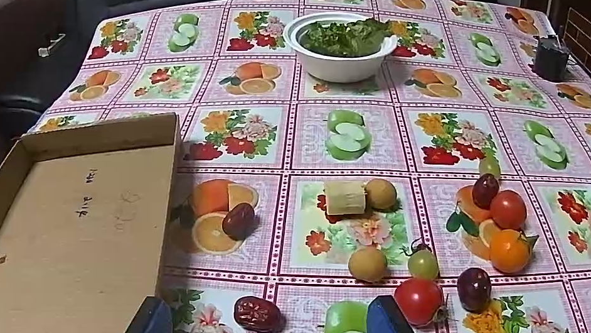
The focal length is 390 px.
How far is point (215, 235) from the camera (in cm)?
31.9
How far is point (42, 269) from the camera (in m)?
0.293
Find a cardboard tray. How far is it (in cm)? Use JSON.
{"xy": [55, 262], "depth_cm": 29.9}
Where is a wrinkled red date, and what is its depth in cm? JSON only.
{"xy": [254, 313], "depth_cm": 24.5}
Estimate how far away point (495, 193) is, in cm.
30.0
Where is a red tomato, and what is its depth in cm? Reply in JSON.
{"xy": [418, 296], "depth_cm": 23.2}
